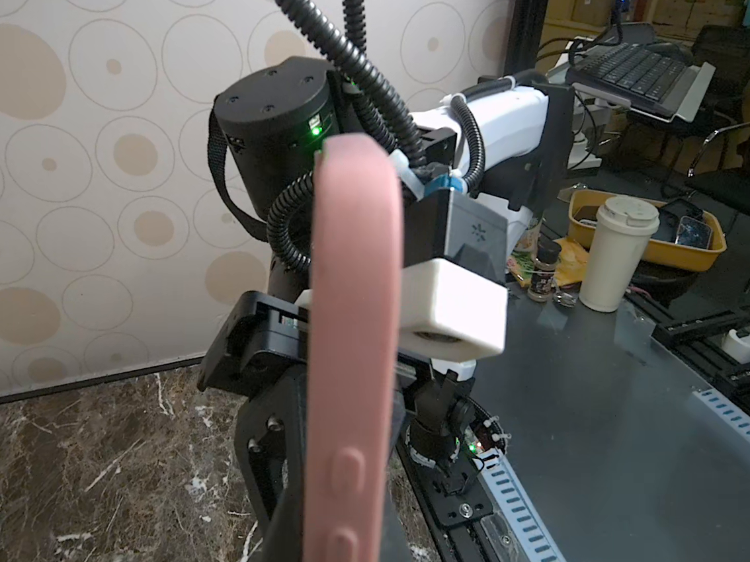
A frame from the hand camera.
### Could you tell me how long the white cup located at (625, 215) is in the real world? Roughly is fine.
0.20 m or so.

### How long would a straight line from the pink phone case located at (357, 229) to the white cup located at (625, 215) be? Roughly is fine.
Straight line: 0.84 m.

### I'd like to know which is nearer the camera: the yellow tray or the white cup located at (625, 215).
I'd say the white cup.

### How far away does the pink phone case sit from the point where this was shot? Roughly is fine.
It's roughly 0.05 m from the lens.

